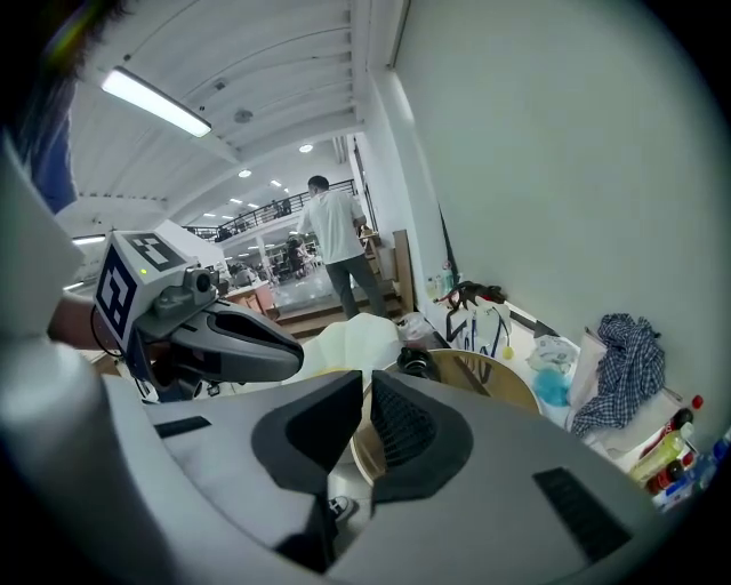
| camera-to-spot at 435,137 distance | 0.9 m. |
| camera-to-teapot @ 412,361 distance | 0.5 m. |
| camera proximity the spot at 273,162 vs the spot at 432,136 | The spot at 432,136. |
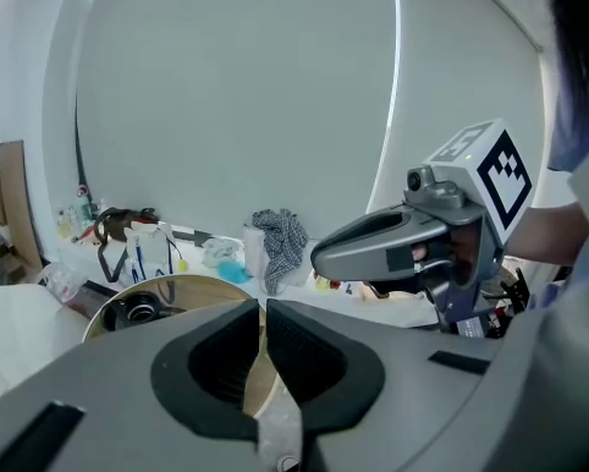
| camera-to-teapot @ 133,311 distance | 0.3 m. |
| camera-to-spot at 318,143 distance | 0.7 m. |
| camera proximity the spot at 398,210 vs the spot at 259,164 | The spot at 398,210. |
